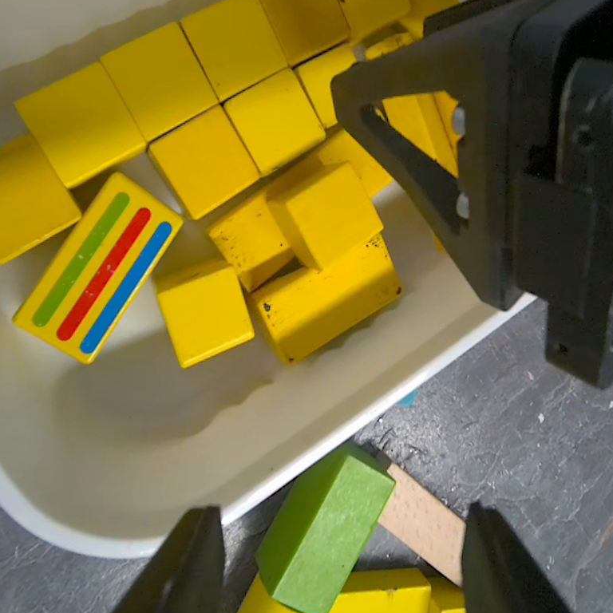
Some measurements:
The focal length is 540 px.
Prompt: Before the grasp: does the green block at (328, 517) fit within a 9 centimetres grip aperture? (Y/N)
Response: Y

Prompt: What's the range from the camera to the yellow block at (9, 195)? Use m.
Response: 0.171 metres

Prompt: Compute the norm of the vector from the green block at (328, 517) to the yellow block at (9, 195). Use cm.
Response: 16.5 centimetres

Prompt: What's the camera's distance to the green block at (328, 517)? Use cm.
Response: 22.0 centimetres

